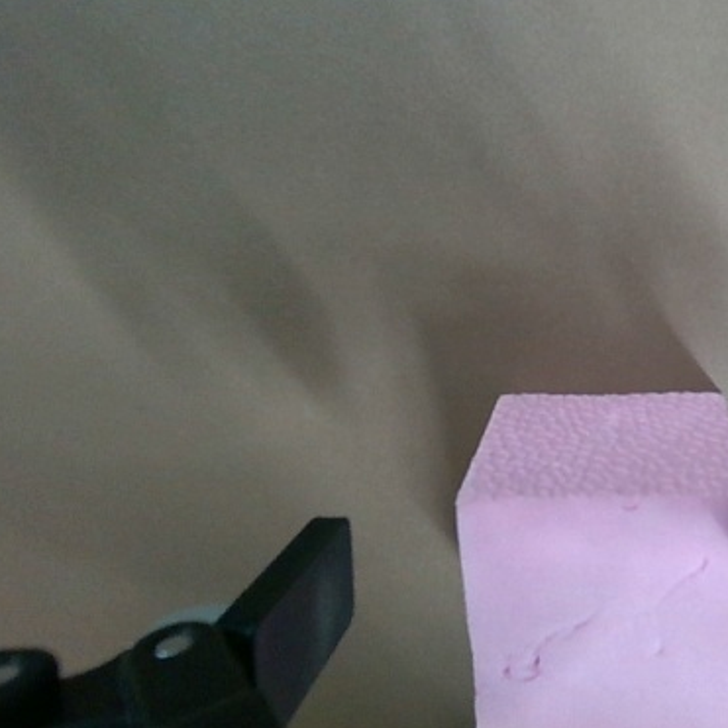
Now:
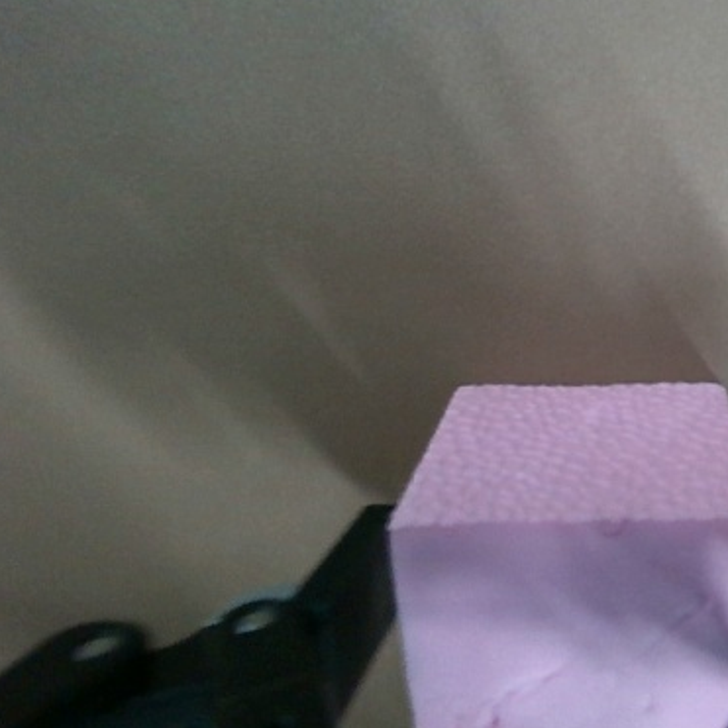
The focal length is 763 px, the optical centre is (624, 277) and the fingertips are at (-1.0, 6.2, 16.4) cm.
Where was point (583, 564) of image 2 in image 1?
[608, 533]
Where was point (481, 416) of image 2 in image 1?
[521, 419]
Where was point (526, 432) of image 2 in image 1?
[559, 432]
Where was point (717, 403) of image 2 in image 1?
[717, 409]
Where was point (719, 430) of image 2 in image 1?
[718, 430]
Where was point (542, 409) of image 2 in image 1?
[571, 413]
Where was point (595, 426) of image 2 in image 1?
[616, 427]
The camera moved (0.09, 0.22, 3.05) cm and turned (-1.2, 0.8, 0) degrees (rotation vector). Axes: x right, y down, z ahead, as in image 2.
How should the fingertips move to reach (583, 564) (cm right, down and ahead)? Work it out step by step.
Match in image 1: (608, 533)
Lens distortion: small
Without the rotation = (608, 533) rotated by (1.2, -0.8, 0) degrees = (597, 515)
Parallax in y = 515 - 564 = -49 px
Pixels from centre = 515 - 277 = 238 px
Depth = (focal length * move down - pixels from centre * move ahead) / parallax = (763 * 0.22 - 238 * 3.05) / (-49) = (167.86 - 725.9) / (-49) = -558.04 / (-49) = 11.4 cm
Right of the camera = (x - centre x) * depth / focal length = (583 - 624) * 11.4 / 763 = -0.6 cm
Down from the camera = (y - centre y) * depth / focal length = (564 - 277) * 11.4 / 763 = 4.3 cm
Offset = (right, down, depth) - fingertips = (-0.6, 4.3, 11.4) - (-1.0, 6.2, 16.4) = (0.4, -1.9, -5.0) cm
If I closed now, would that point be between the fingertips? no
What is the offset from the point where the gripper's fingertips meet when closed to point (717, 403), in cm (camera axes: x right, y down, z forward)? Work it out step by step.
Match in image 1: (717, 409)
Lens distortion: small
Without the rotation = (717, 409) rotated by (1.2, -0.8, 0) degrees = (706, 392)
Parallax in x = 706 - 717 = -11 px
Pixels from centre = 706 - 624 = 82 px
Depth = (focal length * move right - pixels from centre * move ahead) / parallax = (763 * 0.09 - 82 * 3.05) / (-11) = (68.67 - 250.1) / (-11) = -181.43 / (-11) = 16.5 cm
Right of the camera = (x - centre x) * depth / focal length = (717 - 624) * 16.5 / 763 = 2.0 cm
Down from the camera = (y - centre y) * depth / focal length = (403 - 277) * 16.5 / 763 = 2.7 cm
Offset = (right, down, depth) - fingertips = (2.0, 2.7, 16.5) - (-1.0, 6.2, 16.4) = (3.0, -3.5, 0.1) cm
If I closed now, would that point be between the fingertips? no
